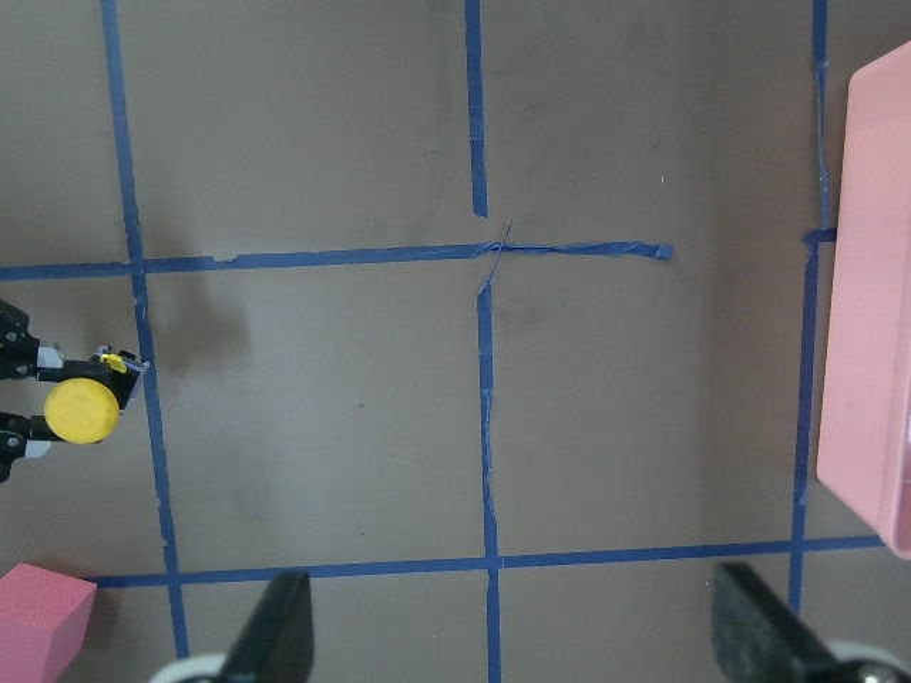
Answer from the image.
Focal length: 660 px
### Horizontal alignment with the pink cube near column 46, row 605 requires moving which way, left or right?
Left

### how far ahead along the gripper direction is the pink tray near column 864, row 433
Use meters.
Approx. 0.273 meters

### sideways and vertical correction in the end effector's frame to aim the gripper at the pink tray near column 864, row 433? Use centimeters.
Right by 25.2 centimeters and down by 2.9 centimeters

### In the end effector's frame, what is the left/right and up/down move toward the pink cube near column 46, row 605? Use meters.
Left by 0.306 meters and down by 0.158 meters

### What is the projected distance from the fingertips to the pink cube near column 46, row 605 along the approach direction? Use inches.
Approx. 11.3 inches

